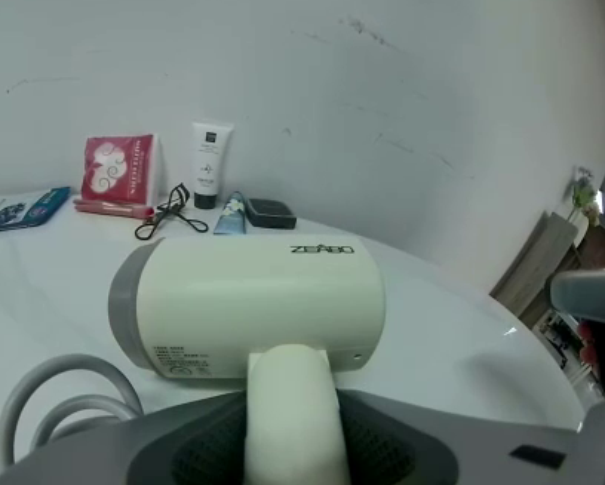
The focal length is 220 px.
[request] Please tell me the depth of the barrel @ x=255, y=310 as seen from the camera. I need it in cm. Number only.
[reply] 8.6
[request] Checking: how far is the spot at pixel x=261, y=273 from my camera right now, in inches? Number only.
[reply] 3.6
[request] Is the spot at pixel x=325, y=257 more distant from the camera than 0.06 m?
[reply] Yep.
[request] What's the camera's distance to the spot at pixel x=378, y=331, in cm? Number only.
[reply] 9.4
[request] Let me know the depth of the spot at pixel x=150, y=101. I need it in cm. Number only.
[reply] 24.7
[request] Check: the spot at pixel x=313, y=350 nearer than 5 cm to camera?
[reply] Nope.
